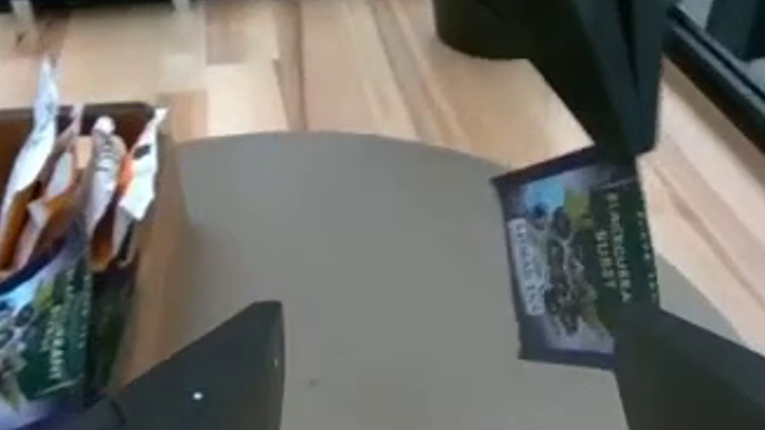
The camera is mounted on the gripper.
- lateral offset of the dark navy tea sachet @ <578, 257> from the gripper fingers?
[a] right by 0.042 meters
[b] left by 0.042 meters
- [a]
